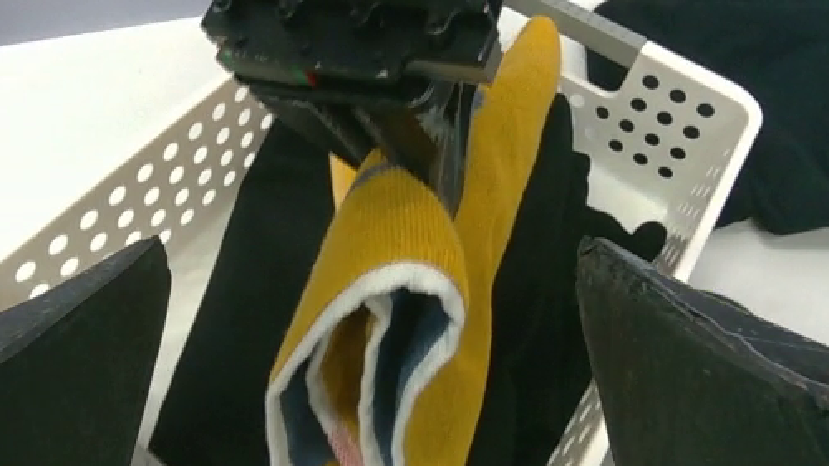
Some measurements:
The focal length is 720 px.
Prompt: If this photo were printed on thin paper, held up to a light and viewed from the back, on which side would the basket at (662, 131) be: left or right?
Response: left

Prompt: If the photo were mistakenly rotated 180 degrees and then flipped top-to-bottom, which side of centre would the basket at (662, 131) be on, left or right?
Response: left

